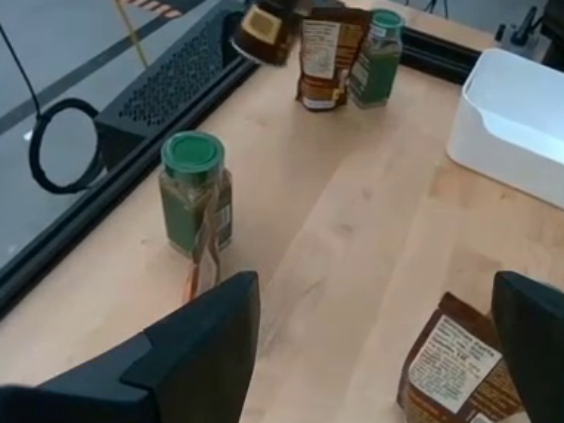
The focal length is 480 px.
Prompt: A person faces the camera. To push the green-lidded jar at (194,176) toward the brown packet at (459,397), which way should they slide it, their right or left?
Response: left

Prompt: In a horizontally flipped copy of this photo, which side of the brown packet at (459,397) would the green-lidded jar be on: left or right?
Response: right

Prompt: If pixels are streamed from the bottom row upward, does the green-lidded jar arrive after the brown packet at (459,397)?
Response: yes

